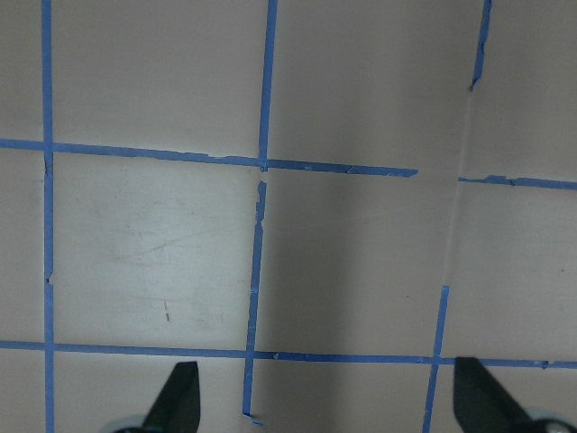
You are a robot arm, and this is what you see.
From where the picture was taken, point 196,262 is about 50.1 cm away.
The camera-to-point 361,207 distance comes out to 50.5 cm.
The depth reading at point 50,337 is 50.2 cm.
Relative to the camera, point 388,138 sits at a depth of 49.4 cm.
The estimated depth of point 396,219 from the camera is 51.1 cm.
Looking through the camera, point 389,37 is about 47.5 cm away.
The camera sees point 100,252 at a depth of 49.0 cm.
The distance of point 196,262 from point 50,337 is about 19.9 cm.
